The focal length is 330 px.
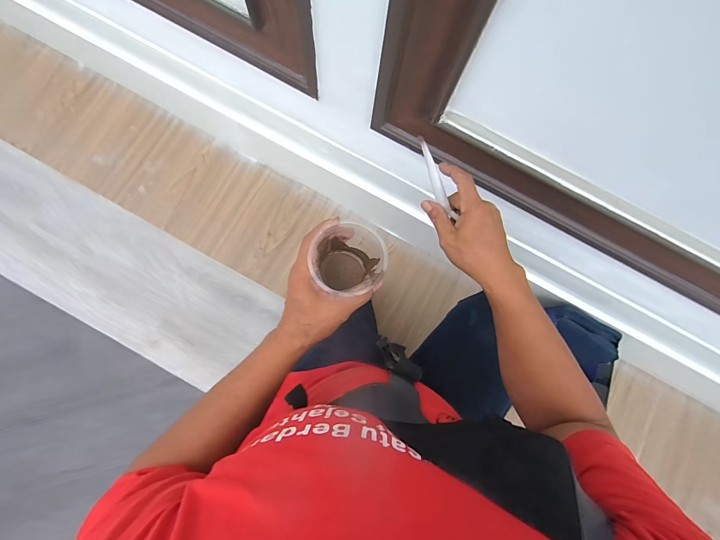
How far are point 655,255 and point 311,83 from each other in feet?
1.957

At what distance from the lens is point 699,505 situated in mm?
912

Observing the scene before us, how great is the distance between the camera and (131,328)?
0.872 metres

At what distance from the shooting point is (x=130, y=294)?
88.7cm

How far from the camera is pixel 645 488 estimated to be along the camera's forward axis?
297 millimetres

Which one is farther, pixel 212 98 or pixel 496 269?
pixel 212 98

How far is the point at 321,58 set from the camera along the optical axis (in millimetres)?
479

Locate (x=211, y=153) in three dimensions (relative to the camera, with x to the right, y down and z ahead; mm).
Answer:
(-430, -337, 959)

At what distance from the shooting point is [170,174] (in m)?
0.940

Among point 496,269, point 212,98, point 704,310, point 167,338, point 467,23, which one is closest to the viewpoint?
point 467,23

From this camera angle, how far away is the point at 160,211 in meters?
0.920

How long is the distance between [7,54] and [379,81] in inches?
47.41

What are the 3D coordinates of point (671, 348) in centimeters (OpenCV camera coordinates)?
(70.9, 17.9, 75.6)

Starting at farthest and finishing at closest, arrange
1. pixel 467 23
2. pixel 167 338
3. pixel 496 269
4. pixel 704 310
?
pixel 167 338 → pixel 704 310 → pixel 496 269 → pixel 467 23

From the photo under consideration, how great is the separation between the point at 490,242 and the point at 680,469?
1.063 meters

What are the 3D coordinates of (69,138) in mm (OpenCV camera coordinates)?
(-820, -372, 937)

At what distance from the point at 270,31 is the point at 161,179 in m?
0.627

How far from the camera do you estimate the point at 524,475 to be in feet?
0.792

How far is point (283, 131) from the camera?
76.2 cm

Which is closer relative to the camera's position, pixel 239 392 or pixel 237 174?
pixel 239 392

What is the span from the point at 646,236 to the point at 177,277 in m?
0.995

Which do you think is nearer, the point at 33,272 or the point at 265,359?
the point at 265,359

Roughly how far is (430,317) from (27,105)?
129.0cm
